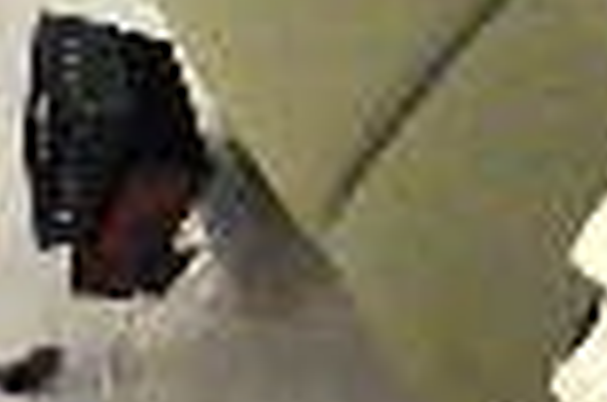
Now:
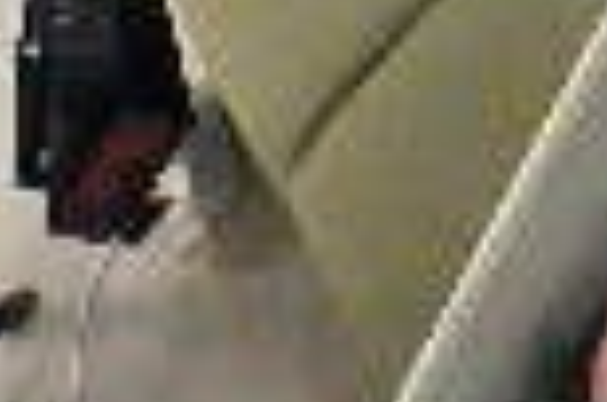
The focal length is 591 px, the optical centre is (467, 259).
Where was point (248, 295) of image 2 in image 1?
[278, 345]
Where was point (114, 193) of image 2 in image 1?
[139, 246]
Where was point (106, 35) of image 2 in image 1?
[119, 88]
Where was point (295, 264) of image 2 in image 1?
[328, 311]
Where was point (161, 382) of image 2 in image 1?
out of view
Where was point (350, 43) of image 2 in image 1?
[380, 87]
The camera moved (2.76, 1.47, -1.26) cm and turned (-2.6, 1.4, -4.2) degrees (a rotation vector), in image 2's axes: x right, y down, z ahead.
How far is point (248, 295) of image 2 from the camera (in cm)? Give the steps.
In image 1: (278, 345)
Lens distortion: too large to triangulate
Estimated depth: about 112.3 cm
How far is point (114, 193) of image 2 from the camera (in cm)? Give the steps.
In image 1: (139, 246)
Lens distortion: too large to triangulate
Estimated depth: about 99.0 cm
